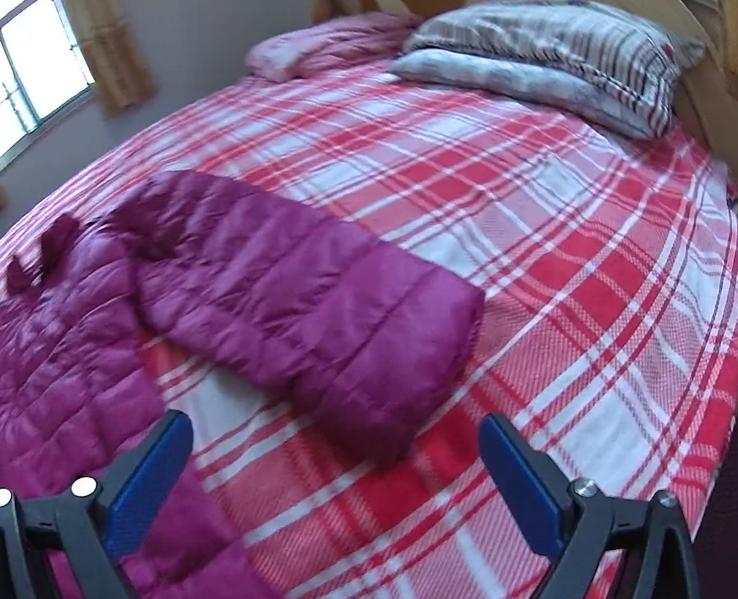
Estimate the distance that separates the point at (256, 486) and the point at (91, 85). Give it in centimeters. 251.1 cm
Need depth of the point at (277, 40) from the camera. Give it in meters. 0.796 m
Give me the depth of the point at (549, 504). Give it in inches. 2.5 in
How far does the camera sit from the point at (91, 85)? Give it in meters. 1.329 m
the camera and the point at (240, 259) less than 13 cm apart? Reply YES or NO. NO
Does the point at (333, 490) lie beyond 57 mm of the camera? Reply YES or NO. YES
